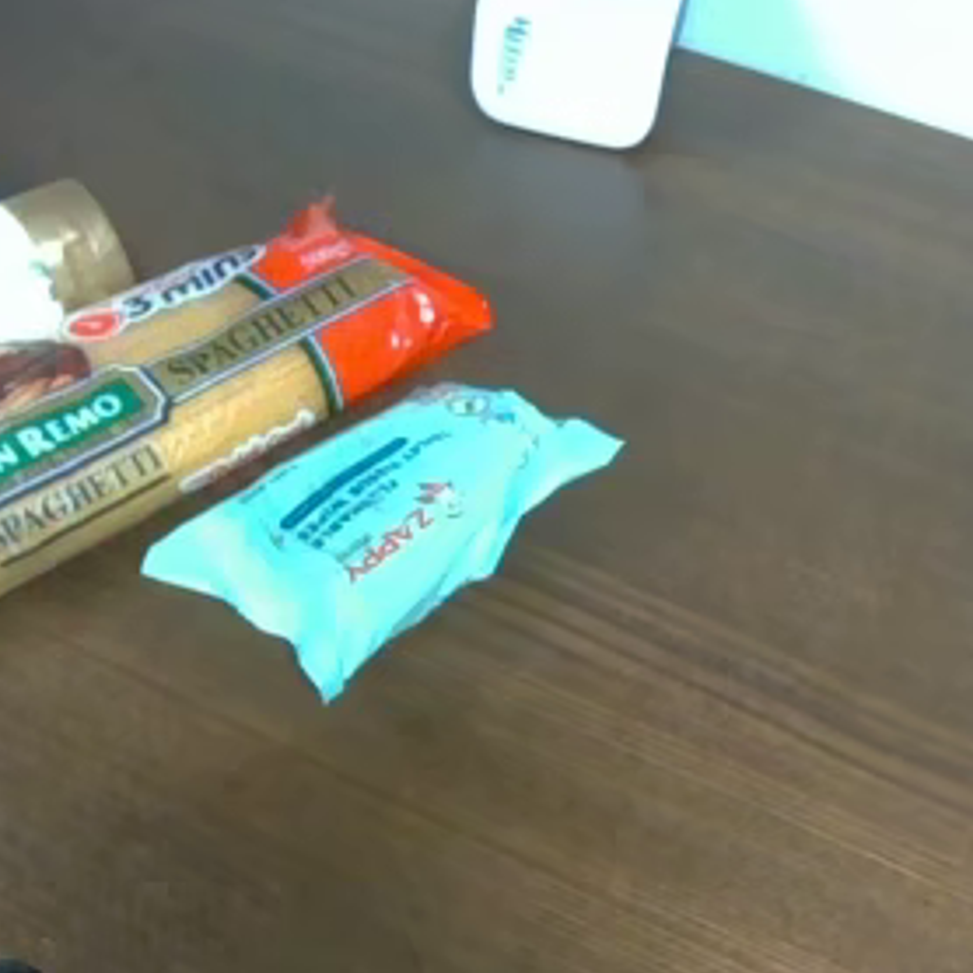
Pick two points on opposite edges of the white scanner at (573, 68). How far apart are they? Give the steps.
Physical size ≈ 9.3 cm
Opposite edges: (470, 68), (666, 68)
Size in pixels = 666 - 470 = 196 px
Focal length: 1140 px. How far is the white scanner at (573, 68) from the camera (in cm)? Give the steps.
Depth = focal length × physical size / size in pixels = 1140 × 9.3 / 196 = 54.1 cm
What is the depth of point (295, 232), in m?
0.401
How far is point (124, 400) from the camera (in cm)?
34.5
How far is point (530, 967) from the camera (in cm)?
28.4
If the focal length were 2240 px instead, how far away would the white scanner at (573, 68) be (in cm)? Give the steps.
Depth = focal length × physical size / size in pixels = 2240 × 9.3 / 196 = 106.3 cm
